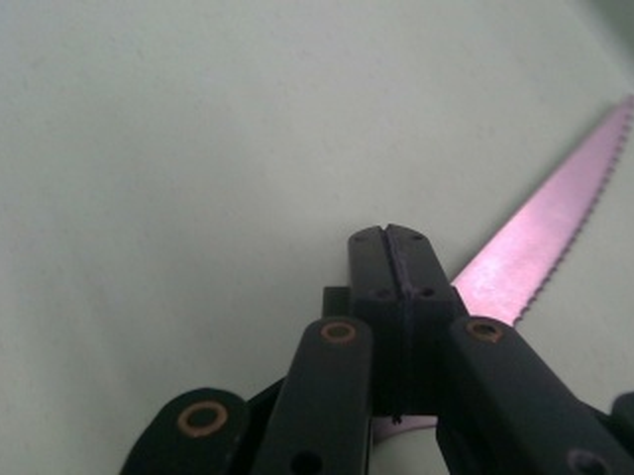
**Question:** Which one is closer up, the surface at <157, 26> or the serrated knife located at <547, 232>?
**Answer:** the serrated knife located at <547, 232>

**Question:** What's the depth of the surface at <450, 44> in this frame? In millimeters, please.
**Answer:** 123 mm

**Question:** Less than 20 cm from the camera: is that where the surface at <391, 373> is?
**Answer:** yes

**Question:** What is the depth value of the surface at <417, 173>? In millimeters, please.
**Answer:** 117 mm

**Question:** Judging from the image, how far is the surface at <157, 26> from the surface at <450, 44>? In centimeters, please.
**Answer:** 8.9 cm

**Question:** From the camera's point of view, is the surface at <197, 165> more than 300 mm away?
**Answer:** no

